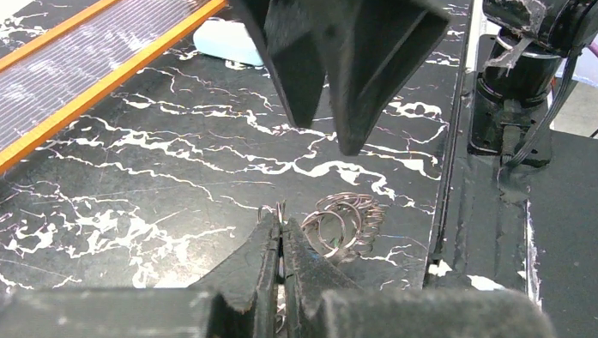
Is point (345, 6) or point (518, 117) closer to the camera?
point (345, 6)

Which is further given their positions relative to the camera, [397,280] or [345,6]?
[397,280]

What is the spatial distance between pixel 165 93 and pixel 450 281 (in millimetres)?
364

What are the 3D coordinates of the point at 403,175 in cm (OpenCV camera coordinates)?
(9.6, 0.6, 34.4)

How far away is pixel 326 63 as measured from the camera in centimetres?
15.3

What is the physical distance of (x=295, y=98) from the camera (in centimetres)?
20.5

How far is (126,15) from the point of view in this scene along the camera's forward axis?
0.564 metres

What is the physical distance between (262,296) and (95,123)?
1.367 ft

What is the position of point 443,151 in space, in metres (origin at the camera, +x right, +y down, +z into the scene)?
(0.139, -0.017, 0.360)

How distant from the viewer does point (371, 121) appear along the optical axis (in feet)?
0.625

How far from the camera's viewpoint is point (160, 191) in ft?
1.134

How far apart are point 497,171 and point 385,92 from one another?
0.213 metres

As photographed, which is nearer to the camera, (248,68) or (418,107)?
(418,107)

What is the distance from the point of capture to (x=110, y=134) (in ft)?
1.317

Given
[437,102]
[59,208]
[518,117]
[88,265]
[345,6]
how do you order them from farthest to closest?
[437,102] → [518,117] → [59,208] → [88,265] → [345,6]

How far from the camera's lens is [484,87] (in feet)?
1.292

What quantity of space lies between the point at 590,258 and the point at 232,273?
12.17 inches

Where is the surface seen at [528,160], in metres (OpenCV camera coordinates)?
(0.208, -0.007, 0.340)

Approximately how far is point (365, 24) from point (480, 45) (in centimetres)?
37.4

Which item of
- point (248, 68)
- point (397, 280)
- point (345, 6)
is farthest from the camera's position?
point (248, 68)

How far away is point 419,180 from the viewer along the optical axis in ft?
1.111

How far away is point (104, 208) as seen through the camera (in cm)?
33.7

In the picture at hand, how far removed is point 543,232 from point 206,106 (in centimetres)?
34.7
